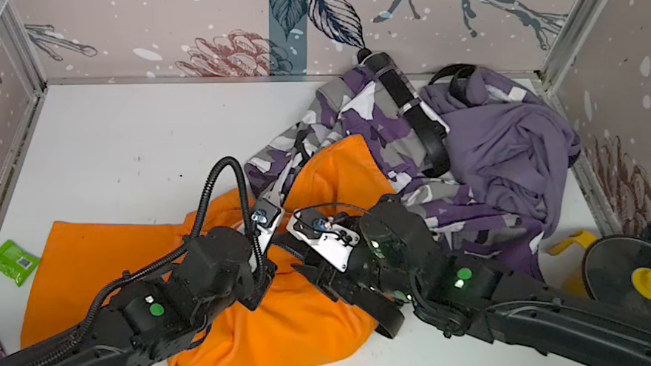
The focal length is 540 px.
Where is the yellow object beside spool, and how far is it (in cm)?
(584, 239), 84.9 cm
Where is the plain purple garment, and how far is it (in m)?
(513, 154), 1.013 m
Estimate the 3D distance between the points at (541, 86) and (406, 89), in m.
0.435
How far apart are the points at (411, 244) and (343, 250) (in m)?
0.127
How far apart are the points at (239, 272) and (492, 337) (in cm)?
27.7
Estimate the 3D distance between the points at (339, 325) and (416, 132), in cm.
38.3
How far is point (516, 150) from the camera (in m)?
1.015
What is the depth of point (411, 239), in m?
0.573
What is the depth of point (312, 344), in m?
0.787
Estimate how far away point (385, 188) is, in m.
0.966
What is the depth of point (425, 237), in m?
0.593
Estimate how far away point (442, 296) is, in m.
0.581
